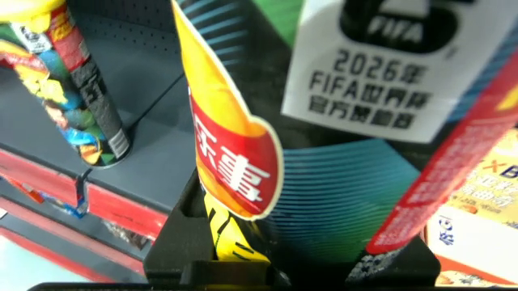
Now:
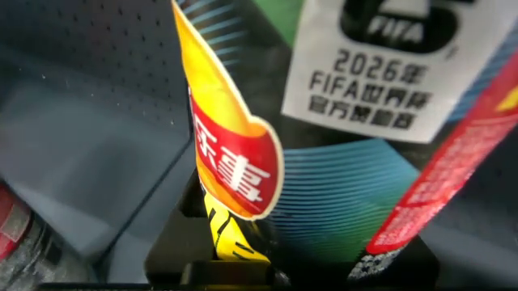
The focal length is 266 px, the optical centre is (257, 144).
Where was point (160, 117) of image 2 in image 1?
[168, 49]
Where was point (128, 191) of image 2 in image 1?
[146, 96]
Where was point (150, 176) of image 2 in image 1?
[162, 88]
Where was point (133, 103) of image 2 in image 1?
[147, 39]
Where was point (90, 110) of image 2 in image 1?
[116, 49]
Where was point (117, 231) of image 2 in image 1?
[140, 118]
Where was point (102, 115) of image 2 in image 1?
[125, 53]
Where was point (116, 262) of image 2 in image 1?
[140, 133]
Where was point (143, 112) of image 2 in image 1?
[156, 46]
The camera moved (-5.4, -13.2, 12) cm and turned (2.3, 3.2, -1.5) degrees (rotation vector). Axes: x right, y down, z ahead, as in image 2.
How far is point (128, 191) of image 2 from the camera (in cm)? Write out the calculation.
In image 1: (146, 96)
Lens distortion: small
With the camera's turn undone = (146, 96) rotated by (-2.3, -3.2, 1.5) degrees = (130, 103)
Disparity in y = 103 - 191 = -88 px
Pixels from centre = 103 - 144 = -41 px
Depth = (focal length * move down - pixels from centre * move ahead) / disparity = (266 * (-13.2) - (-41) * 12) / (-88) = (-3511.2 - (-492)) / (-88) = -3019.2 / (-88) = 34.3 cm
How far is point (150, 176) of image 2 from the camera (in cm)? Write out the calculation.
In image 1: (162, 88)
Lens distortion: small
With the camera's turn undone = (162, 88) rotated by (-2.3, -3.2, 1.5) degrees = (147, 95)
Disparity in y = 95 - 176 = -81 px
Pixels from centre = 95 - 144 = -49 px
Depth = (focal length * move down - pixels from centre * move ahead) / disparity = (266 * (-13.2) - (-49) * 12) / (-81) = (-3511.2 - (-588)) / (-81) = -2923.2 / (-81) = 36.1 cm
